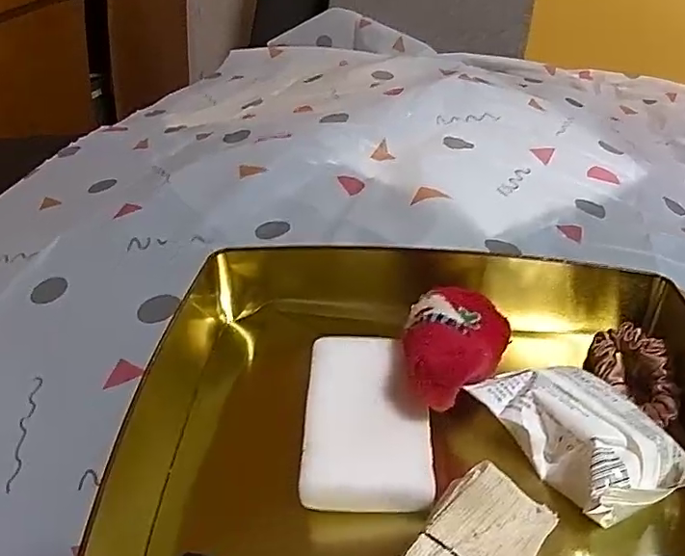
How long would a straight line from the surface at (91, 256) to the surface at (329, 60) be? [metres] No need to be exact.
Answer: About 0.59 m.
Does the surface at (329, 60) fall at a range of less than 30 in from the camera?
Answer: no
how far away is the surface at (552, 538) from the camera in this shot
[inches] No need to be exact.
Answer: It's 9 in away.
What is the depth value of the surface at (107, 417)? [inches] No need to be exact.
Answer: About 12 in from the camera.
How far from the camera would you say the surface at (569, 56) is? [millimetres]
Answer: Estimated at 925 mm.
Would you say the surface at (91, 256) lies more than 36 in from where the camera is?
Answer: no
